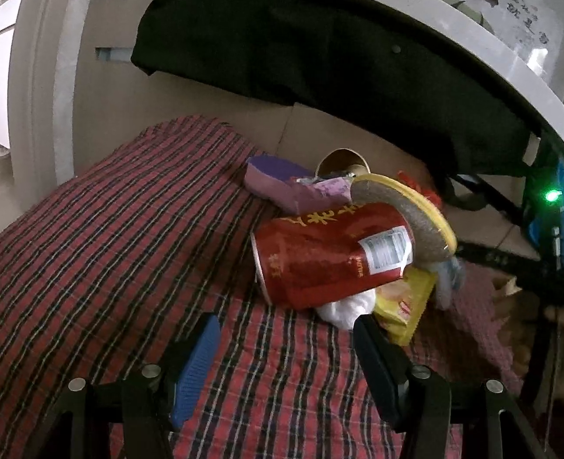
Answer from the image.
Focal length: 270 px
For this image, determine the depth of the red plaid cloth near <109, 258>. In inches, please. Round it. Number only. 7
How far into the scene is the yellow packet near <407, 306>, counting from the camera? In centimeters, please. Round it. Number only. 19
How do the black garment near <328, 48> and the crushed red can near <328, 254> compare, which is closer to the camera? crushed red can
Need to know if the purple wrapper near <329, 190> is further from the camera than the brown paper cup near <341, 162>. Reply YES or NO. NO
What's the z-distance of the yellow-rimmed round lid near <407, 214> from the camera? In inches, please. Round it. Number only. 7
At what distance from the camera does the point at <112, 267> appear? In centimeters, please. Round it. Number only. 16
